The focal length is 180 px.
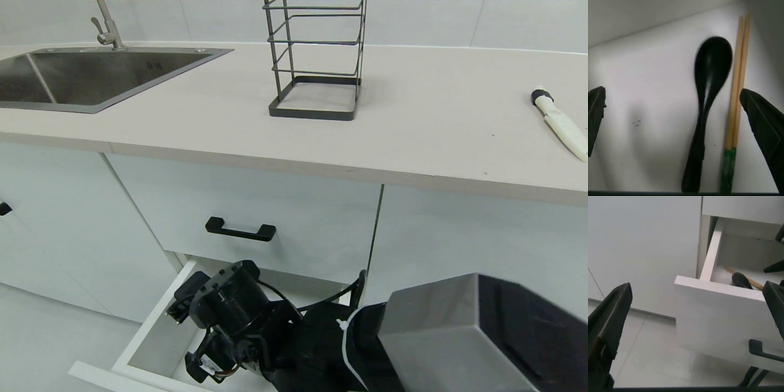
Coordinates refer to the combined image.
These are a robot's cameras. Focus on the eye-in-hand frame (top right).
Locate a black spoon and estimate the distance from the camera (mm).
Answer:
(708,103), 234 mm

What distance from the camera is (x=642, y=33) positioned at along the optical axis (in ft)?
0.779

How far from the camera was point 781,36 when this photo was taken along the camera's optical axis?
0.283 m

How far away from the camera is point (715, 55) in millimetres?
229

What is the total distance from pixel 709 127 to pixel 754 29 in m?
0.162

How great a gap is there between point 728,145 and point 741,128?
3.1 cm

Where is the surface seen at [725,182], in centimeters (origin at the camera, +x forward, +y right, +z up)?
(23.1, 4.8, -10.6)

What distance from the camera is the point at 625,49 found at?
23.3cm

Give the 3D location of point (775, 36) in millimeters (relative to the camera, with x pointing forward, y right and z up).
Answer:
(282, 130, 91)

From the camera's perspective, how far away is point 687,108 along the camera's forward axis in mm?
238

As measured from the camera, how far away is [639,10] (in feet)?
0.644

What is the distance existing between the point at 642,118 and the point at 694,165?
87mm

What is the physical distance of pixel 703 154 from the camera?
0.227m

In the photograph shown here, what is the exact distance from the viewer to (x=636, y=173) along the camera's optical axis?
8.59 inches

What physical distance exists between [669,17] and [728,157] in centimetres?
19.6
